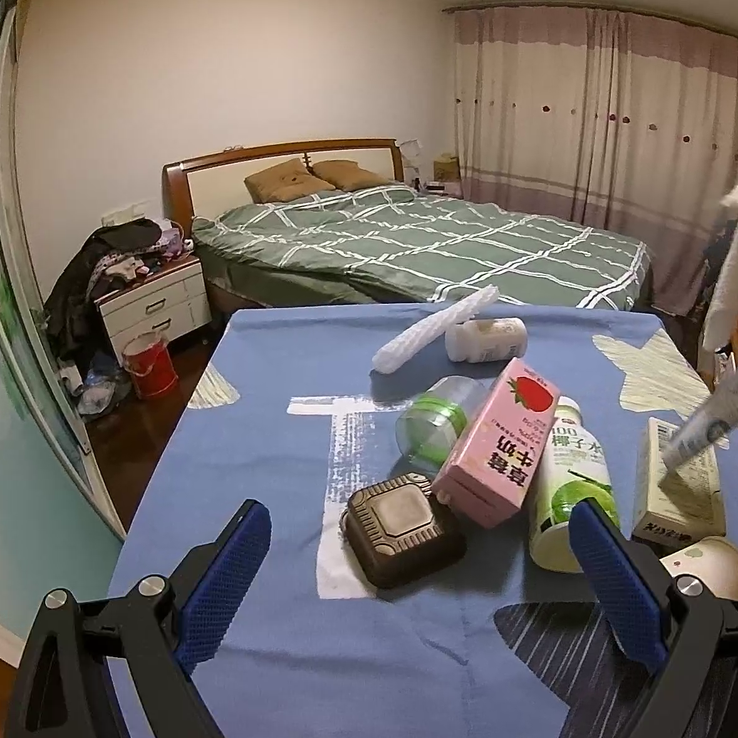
[INFO] the brown square box seen at [402, 537] breadth: 0.066 meters
[INFO] est. distance the cup seen at [709, 562] to the table seen at [268, 708]: 0.267 meters
[INFO] true distance the brown square box seen at [402, 537] to the flat packet seen at [678, 483]: 0.214 meters
[INFO] the milk carton seen at [504, 442] camera depth: 0.237 meters
[INFO] dist the small bottle seen at [483, 340] to the jar seen at [431, 420]: 0.158 meters
[INFO] more distant: the small bottle seen at [483, 340] or the cup seen at [709, 562]: The small bottle
